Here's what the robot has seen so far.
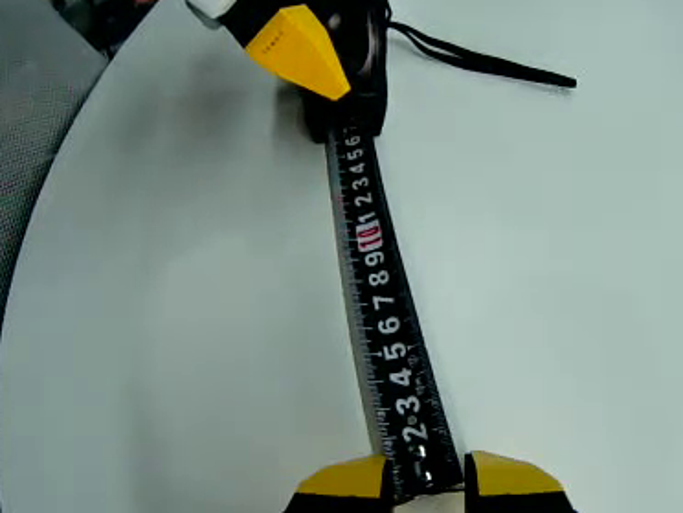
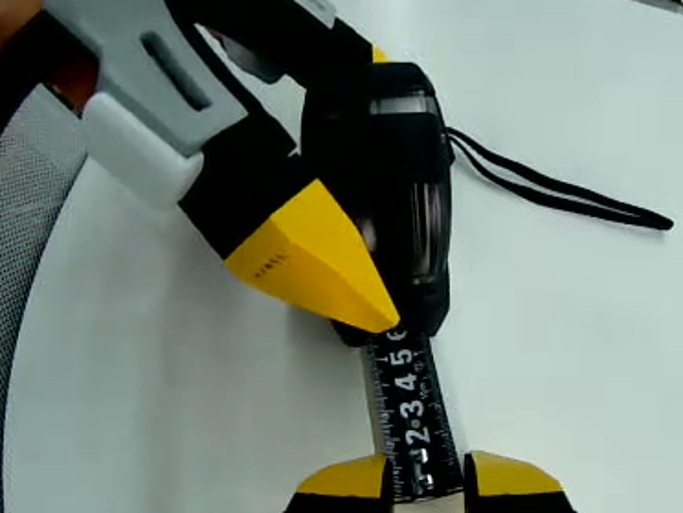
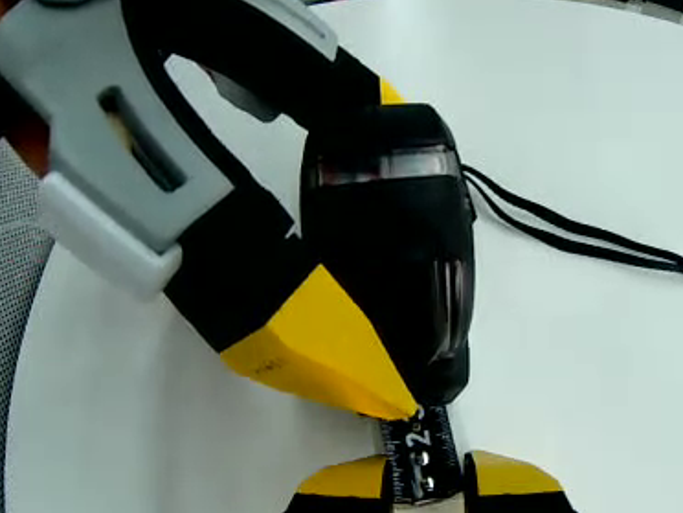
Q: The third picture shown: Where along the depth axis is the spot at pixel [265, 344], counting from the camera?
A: Approximately 74 mm.
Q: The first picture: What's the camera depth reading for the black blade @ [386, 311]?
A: Maybe 139 mm.
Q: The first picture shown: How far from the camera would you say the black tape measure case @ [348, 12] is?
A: I'd estimate 155 mm.
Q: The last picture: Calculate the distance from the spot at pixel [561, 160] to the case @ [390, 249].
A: Around 164 mm.
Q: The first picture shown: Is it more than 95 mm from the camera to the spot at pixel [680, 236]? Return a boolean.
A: True
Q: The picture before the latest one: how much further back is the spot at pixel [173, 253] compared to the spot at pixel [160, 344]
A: 31 mm more distance.
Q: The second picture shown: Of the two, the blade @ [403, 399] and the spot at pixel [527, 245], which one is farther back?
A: The spot at pixel [527, 245], it's more distant.
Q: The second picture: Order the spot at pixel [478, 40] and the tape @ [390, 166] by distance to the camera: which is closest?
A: The tape @ [390, 166] is nearer the lens.
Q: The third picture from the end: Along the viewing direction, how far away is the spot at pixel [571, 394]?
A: Maybe 123 mm.
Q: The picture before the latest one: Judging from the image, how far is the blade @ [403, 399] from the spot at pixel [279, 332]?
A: 64 mm
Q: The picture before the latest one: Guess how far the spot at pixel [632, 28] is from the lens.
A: I'd estimate 318 mm.
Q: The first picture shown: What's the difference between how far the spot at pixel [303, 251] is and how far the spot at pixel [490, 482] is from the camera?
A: By about 92 mm.
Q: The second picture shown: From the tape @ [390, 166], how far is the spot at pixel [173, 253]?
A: About 141 mm, straight-line.
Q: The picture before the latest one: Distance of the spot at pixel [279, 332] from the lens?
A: Roughly 160 mm.
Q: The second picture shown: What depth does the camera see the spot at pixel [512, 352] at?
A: I'd estimate 137 mm.
